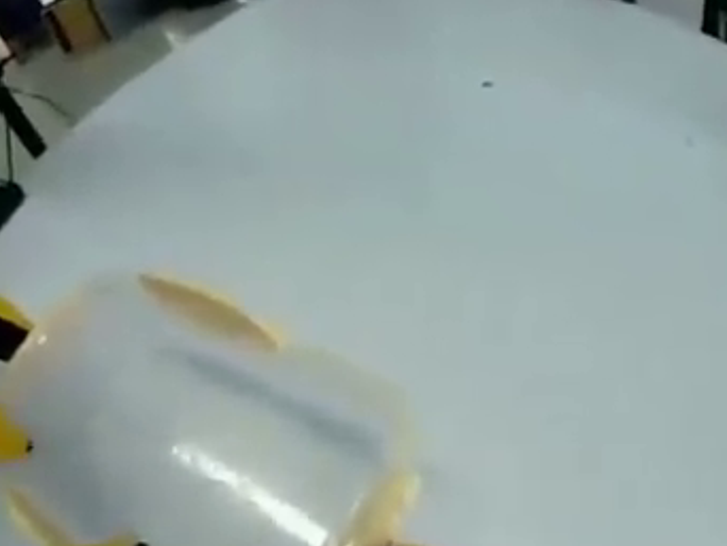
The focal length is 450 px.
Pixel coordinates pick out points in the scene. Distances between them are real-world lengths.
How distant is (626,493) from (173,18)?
487.4 cm

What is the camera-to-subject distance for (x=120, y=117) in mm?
475

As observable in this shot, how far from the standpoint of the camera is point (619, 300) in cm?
23.2

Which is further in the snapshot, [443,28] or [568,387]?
[443,28]

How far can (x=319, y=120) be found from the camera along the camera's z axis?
38.0cm

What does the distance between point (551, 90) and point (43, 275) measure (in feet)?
1.610

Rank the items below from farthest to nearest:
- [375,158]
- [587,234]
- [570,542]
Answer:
[375,158] → [587,234] → [570,542]

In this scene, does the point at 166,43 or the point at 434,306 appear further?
the point at 166,43

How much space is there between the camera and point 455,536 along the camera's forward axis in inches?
6.40

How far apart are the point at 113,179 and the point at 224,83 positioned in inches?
7.13

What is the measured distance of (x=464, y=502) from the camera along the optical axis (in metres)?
0.172

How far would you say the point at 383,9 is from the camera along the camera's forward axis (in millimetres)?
595

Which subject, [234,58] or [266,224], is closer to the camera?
[266,224]

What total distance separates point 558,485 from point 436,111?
30.4 cm

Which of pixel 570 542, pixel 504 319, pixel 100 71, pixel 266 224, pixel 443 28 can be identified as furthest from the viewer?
pixel 100 71

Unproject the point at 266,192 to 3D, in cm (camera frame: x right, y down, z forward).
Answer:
(-6.8, -6.0, 32.0)

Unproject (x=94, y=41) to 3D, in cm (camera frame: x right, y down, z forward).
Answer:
(-261.9, -264.9, 373.4)

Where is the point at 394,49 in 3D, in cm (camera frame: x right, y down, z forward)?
(4.8, -25.7, 47.6)

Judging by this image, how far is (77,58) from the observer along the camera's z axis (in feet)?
11.771

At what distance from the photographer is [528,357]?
0.705 ft

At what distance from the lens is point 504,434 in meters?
0.191

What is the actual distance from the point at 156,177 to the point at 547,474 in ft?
1.201

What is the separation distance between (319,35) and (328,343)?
0.474 m
